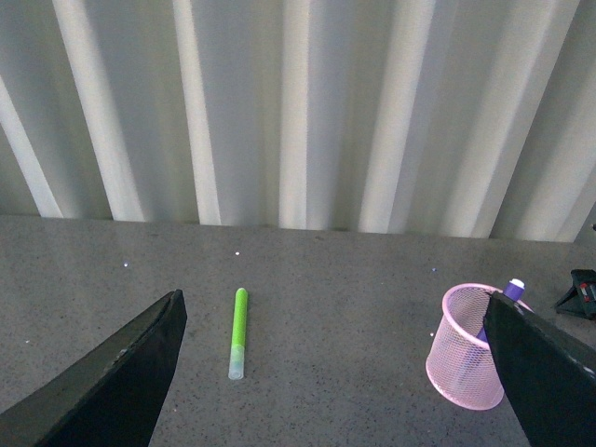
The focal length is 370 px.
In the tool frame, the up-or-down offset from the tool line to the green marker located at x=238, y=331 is 26.1 centimeters down.
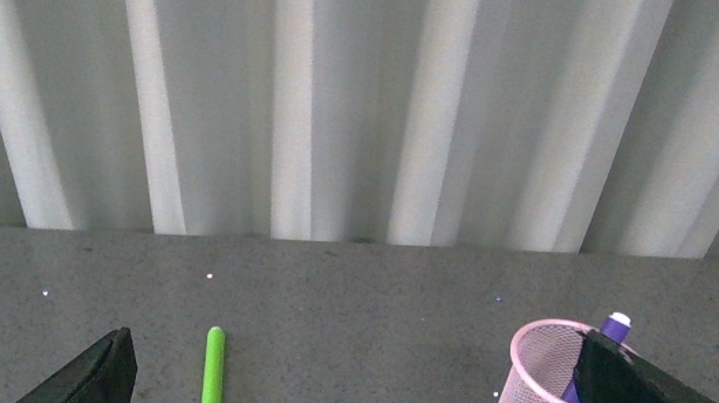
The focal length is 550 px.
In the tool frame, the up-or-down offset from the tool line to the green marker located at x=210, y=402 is 26.2 centimeters down.
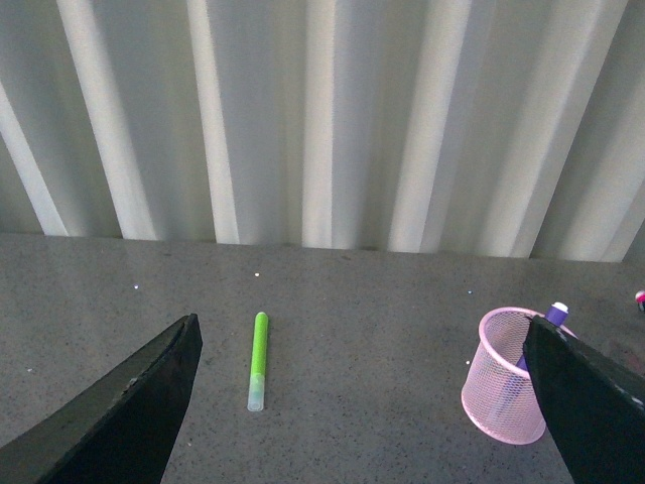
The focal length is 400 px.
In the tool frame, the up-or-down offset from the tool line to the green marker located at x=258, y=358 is 26.1 centimeters down.
